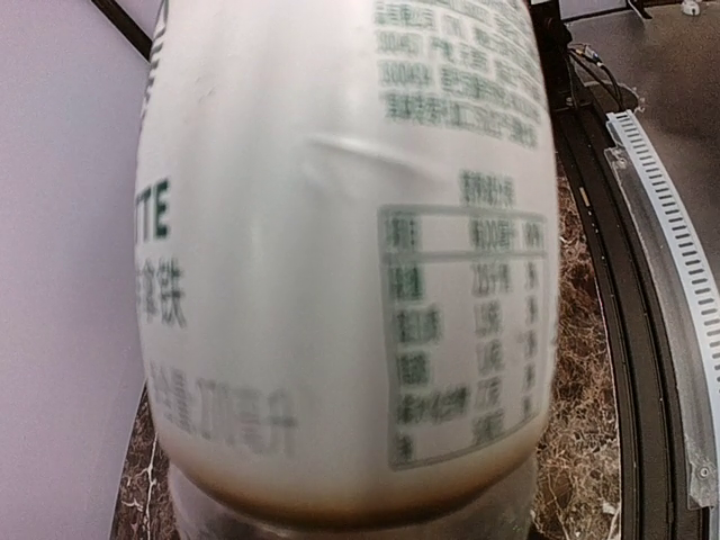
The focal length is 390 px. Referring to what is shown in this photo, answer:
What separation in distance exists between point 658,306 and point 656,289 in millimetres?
18

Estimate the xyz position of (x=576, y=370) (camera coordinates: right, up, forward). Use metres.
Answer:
(0.203, -0.089, 0.299)

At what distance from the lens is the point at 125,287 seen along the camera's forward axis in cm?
64.5

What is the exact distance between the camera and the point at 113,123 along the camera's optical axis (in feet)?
2.158

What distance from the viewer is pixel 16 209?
18.40 inches

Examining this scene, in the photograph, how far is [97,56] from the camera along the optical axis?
24.46 inches

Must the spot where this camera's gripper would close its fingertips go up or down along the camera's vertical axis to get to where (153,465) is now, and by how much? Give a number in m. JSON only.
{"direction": "down", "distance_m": 0.247}

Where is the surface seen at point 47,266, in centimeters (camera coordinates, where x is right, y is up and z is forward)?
(-51.1, 0.9, 51.2)

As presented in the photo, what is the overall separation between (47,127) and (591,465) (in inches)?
35.87

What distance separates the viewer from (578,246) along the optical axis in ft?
1.174

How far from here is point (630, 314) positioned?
29.4 cm

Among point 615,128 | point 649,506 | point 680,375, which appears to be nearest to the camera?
point 649,506

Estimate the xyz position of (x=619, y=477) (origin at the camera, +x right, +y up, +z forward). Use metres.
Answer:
(0.219, -0.168, 0.230)

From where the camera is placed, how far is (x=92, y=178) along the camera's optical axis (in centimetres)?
61.0

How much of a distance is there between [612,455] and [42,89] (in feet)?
3.209

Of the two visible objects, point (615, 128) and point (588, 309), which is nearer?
point (588, 309)

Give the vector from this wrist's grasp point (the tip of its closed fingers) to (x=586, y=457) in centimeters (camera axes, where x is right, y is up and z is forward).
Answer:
(19.5, -10.1, 16.3)

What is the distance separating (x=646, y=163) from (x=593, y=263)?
159 mm

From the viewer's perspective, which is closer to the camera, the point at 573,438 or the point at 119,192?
the point at 573,438

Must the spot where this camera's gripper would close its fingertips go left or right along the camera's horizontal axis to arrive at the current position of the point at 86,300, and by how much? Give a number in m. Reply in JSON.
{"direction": "left", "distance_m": 0.468}

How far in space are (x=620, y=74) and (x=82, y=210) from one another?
937mm

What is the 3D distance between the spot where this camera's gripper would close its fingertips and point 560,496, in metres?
0.267

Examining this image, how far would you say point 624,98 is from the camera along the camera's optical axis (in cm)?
41.4

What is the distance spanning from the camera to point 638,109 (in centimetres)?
39.3

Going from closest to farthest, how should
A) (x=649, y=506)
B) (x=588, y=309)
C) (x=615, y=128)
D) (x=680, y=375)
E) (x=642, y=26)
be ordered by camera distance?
(x=649, y=506)
(x=680, y=375)
(x=588, y=309)
(x=615, y=128)
(x=642, y=26)

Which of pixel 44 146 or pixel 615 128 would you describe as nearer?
pixel 615 128

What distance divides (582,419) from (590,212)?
229 mm
